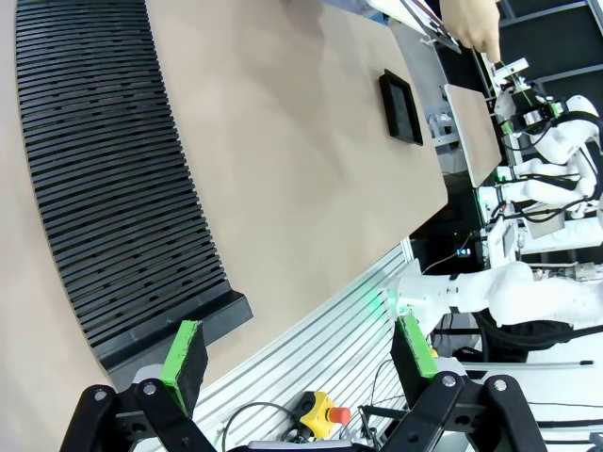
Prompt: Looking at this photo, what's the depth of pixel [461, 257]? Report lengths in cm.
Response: Along the camera's viewing axis, pixel [461, 257] is 277.6 cm out.

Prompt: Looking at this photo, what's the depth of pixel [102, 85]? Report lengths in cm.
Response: Along the camera's viewing axis, pixel [102, 85] is 30.8 cm out.

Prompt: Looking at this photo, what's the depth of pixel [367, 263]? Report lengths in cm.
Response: Along the camera's viewing axis, pixel [367, 263] is 64.9 cm out.

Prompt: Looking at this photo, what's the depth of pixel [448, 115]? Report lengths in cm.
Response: Along the camera's viewing axis, pixel [448, 115] is 231.9 cm out.

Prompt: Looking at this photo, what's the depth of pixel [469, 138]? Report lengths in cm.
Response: Along the camera's viewing axis, pixel [469, 138] is 181.3 cm out.

